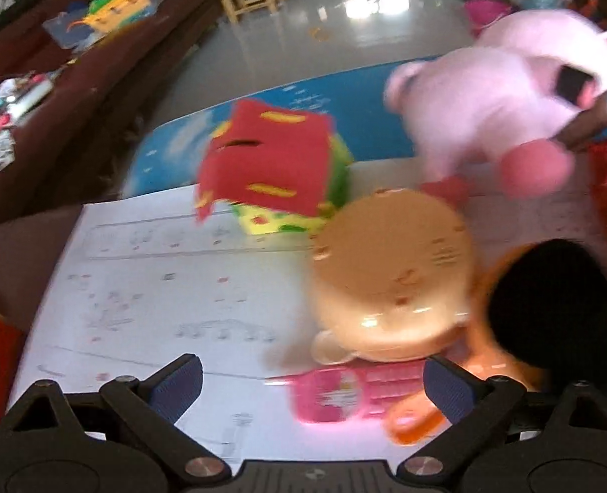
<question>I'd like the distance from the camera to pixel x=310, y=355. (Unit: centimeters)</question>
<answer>About 21.8 cm.</answer>
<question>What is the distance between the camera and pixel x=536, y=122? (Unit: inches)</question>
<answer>About 5.9 in.</answer>
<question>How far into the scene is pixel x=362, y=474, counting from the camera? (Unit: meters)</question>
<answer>About 0.052 m.</answer>
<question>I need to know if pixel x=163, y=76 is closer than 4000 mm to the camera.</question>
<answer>Yep.</answer>
